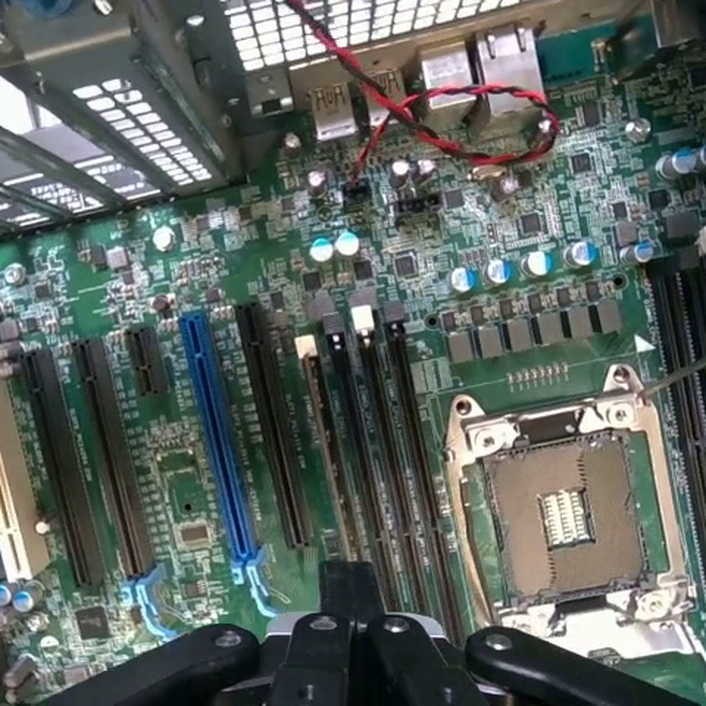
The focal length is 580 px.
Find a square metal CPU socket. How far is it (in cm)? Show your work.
Pixel: (561, 496)
Endpoints: (551, 445), (581, 595)
Size in pixels = sqrt((581 - 551)^2 + (595 - 445)^2) = 153 px
Actual size ≈ 5.7 cm
Distance = focal length * actual size / size in pixels = 580 * 5.7 / 153 = 21.6 cm
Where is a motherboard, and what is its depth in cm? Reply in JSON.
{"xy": [202, 397], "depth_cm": 20.6}
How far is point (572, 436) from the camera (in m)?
0.207
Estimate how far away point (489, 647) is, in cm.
9.0
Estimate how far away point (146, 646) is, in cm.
22.4
